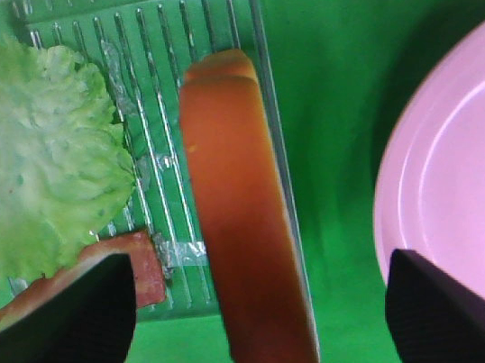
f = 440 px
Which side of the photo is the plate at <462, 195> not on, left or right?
left
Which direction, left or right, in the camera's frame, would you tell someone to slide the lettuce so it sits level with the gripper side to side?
right
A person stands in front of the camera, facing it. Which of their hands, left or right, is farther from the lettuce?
left
